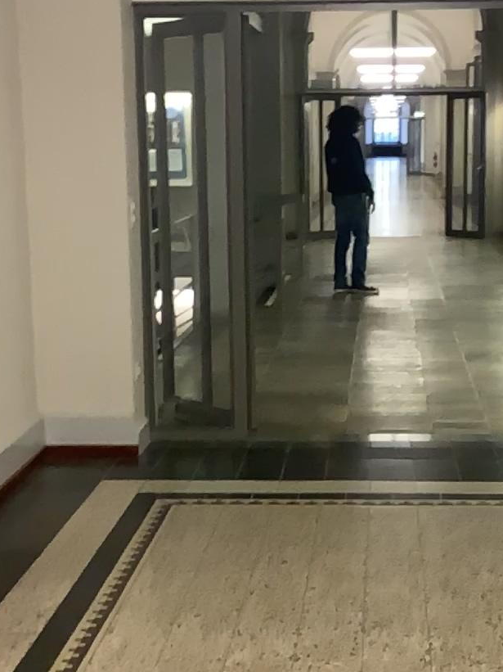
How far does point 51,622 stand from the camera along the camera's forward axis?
411 cm

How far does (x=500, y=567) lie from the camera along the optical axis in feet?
14.9

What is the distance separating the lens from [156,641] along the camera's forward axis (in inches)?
156

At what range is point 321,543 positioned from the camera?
486 cm

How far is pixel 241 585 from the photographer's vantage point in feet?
14.5
